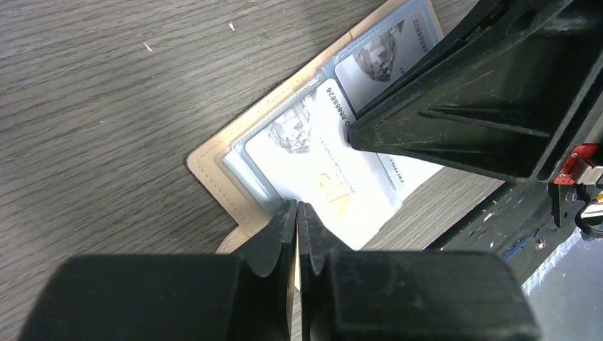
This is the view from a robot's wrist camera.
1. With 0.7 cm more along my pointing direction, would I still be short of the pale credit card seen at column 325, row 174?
yes
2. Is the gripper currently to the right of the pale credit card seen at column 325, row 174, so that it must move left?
no
